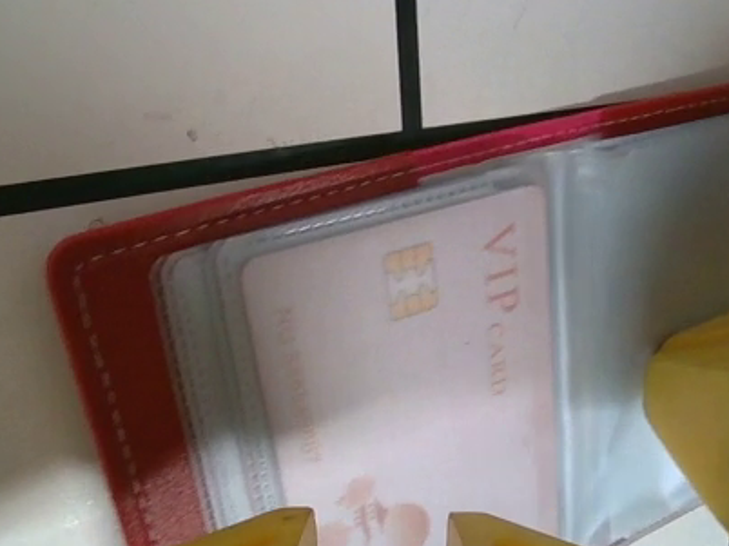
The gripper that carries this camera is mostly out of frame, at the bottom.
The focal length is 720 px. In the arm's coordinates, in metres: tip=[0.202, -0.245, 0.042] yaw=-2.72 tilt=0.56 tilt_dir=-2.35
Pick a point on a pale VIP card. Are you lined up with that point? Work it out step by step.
Pale VIP card: at (403, 387)
Spot straight below the gripper: (297, 456)
Gap right in the picture ≈ 0.019 m
Gap up in the picture ≈ 0.009 m
Picture right, in the arm's axes = (cos(yaw), sin(yaw)) = (cos(-2.72), sin(-2.72)) = (-0.912, -0.409)
Picture up, in the arm's axes = (-sin(yaw), cos(yaw)) = (0.409, -0.912)
Move = gap right · picture right + gap up · picture up = 0.019 · (-0.912, -0.409) + 0.009 · (0.409, -0.912) = (-0.014, -0.016) m
Goal = tip + move = (0.202, -0.245) + (-0.014, -0.016) = (0.188, -0.261) m
Distance to move = √((-0.014)² + (-0.016)²) = 0.021 m
Lined up (within 0.02 m)? 0.021 ≥ 0.02, so no
